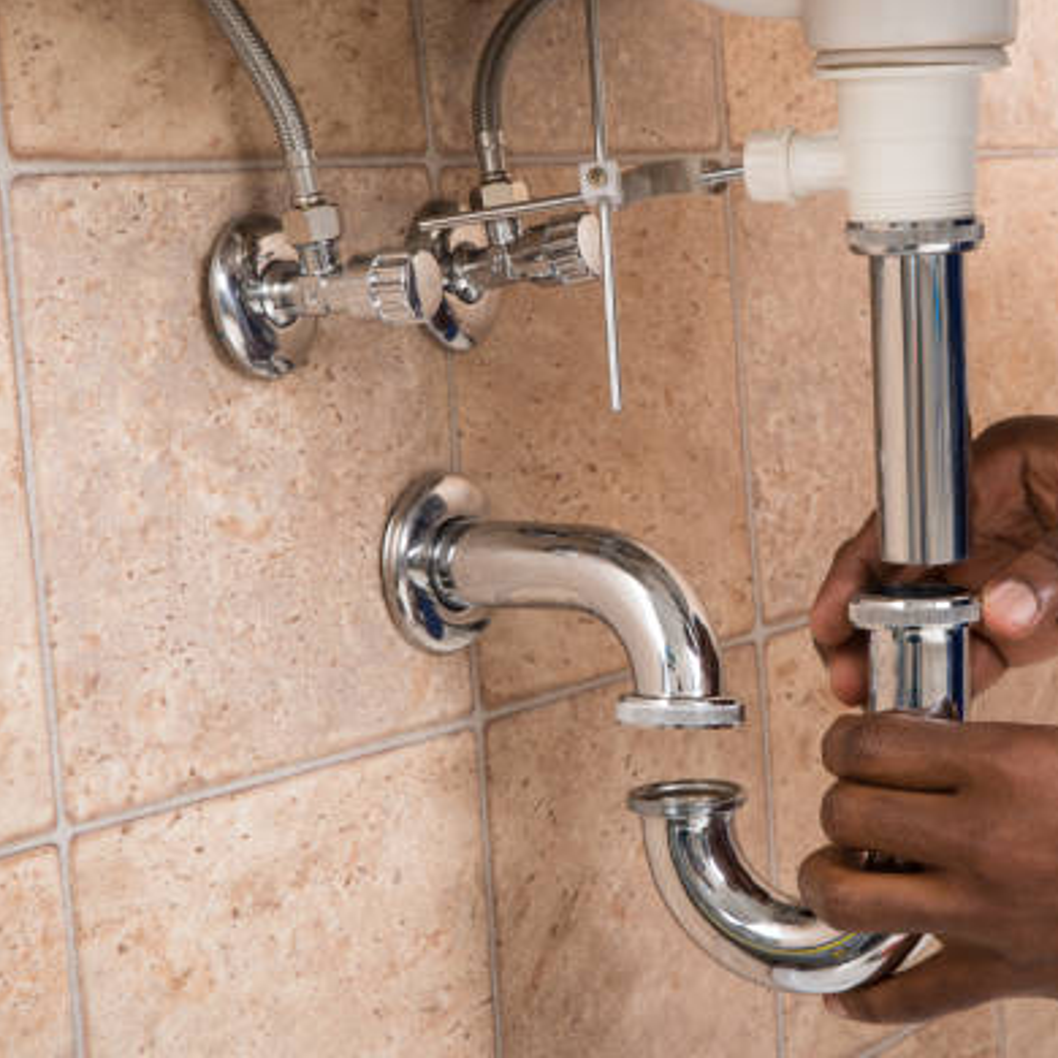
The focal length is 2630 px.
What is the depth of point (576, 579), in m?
0.907
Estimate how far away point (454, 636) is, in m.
0.956
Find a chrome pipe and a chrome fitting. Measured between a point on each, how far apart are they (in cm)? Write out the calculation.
Chrome pipe: pixel (714, 804), depth ≈ 90.3 cm
Chrome fitting: pixel (552, 576), depth ≈ 91.2 cm
Difference across the image ≈ 9.6 cm
Depth difference = 91.2 - 90.3 = 0.9 cm
Total distance = √(difference across the image² + depth difference²) = √(9.6² + 0.9²) = 9.6 cm
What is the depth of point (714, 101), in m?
1.059
